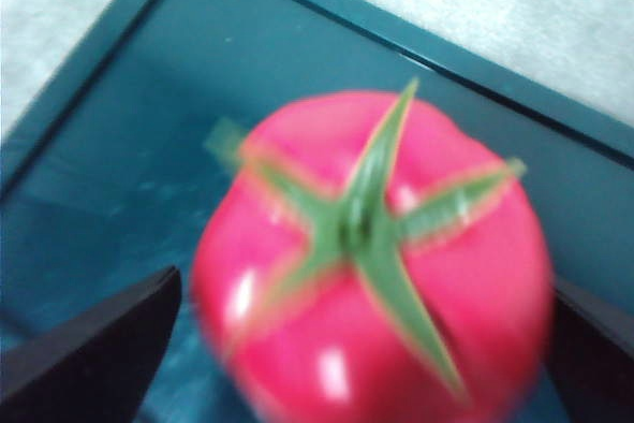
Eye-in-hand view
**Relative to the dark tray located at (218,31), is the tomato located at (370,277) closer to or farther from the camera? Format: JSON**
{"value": "closer"}

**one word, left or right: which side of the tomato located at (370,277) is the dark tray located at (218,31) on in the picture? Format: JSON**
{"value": "left"}

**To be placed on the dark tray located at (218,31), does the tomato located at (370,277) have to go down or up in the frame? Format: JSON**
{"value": "up"}

